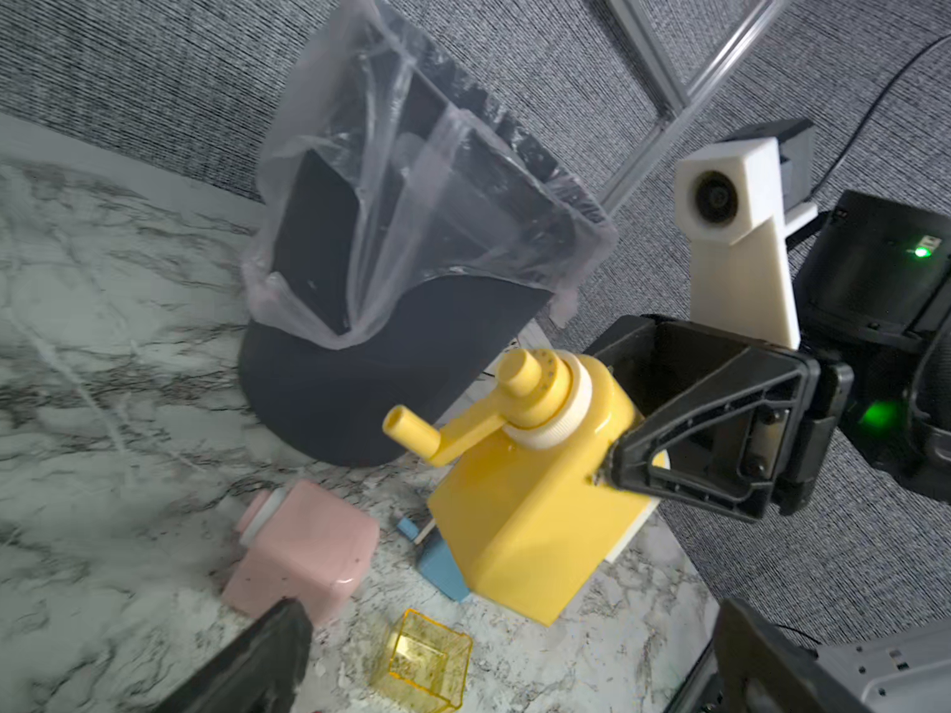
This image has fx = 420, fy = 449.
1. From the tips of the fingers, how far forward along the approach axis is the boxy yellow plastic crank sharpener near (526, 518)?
4.4 cm
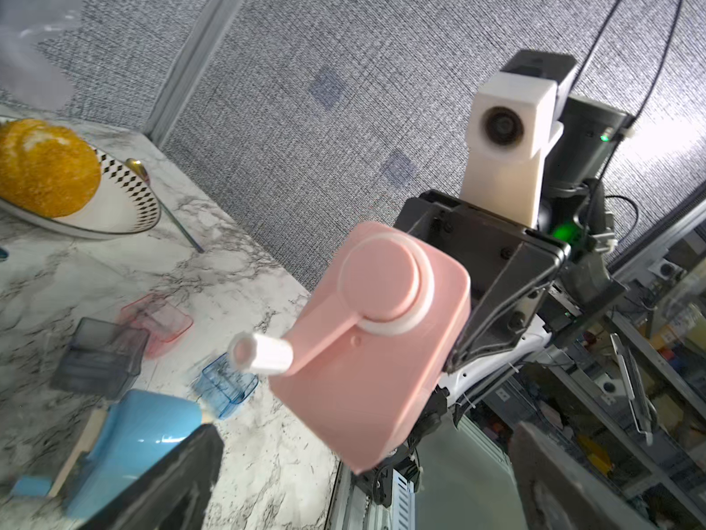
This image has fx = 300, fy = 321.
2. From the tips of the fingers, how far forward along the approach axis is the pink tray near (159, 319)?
24.0 cm
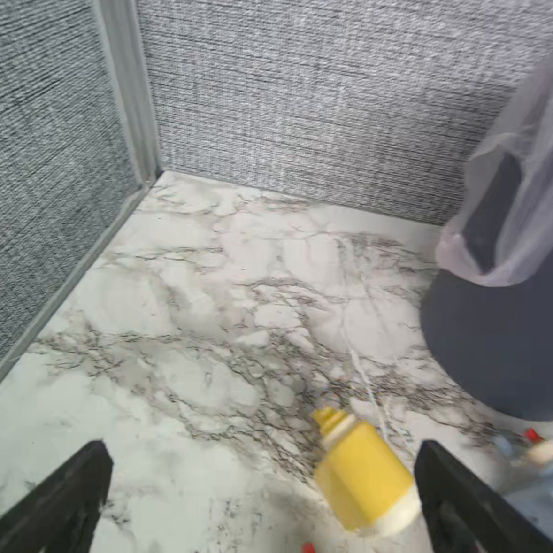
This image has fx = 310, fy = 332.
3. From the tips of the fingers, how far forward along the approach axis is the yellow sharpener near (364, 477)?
7.3 cm
